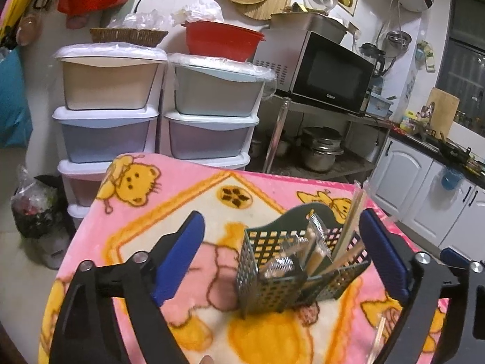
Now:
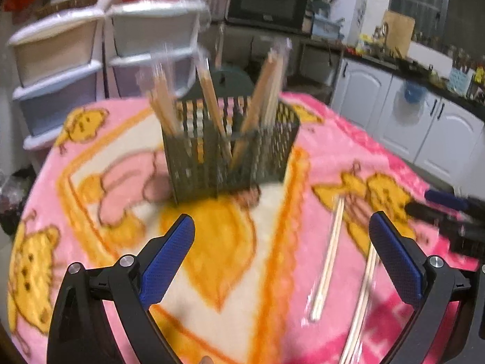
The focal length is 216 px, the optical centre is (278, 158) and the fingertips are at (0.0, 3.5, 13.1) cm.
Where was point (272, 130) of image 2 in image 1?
[344, 270]
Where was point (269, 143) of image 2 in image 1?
[337, 277]
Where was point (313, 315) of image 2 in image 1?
out of view
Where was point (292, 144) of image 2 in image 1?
[355, 277]
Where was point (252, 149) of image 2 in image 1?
[324, 282]
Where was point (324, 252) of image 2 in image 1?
[365, 363]
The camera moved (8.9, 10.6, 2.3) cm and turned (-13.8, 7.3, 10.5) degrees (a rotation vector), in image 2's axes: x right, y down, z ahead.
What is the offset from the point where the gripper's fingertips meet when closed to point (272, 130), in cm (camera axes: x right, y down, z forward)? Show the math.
Same point in image 1: (344, 270)
Lens distortion: too large to triangulate
Estimated depth ≈ 27.4 cm
Right of the camera = (x − centre x) × depth / focal length = (272 − 278) × 27.4 / 216 = -0.8 cm
Down from the camera = (y − centre y) × depth / focal length = (130 − 158) × 27.4 / 216 = -3.6 cm
From the fingertips = (right, down, depth) − fingertips = (-0.8, -3.6, 27.4) − (0.0, 3.5, 13.1) = (-0.8, -7.1, 14.3) cm
Would closing now pinch that exact spot? no
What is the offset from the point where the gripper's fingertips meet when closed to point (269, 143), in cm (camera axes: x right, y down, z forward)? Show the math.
Same point in image 1: (337, 277)
Lens distortion: too large to triangulate
Estimated depth ≈ 28.5 cm
Right of the camera = (x − centre x) × depth / focal length = (269 − 278) × 28.5 / 216 = -1.2 cm
Down from the camera = (y − centre y) × depth / focal length = (143 − 158) × 28.5 / 216 = -2.0 cm
From the fingertips = (right, down, depth) − fingertips = (-1.2, -2.0, 28.5) − (0.0, 3.5, 13.1) = (-1.2, -5.5, 15.4) cm
Would closing now pinch that exact spot? no
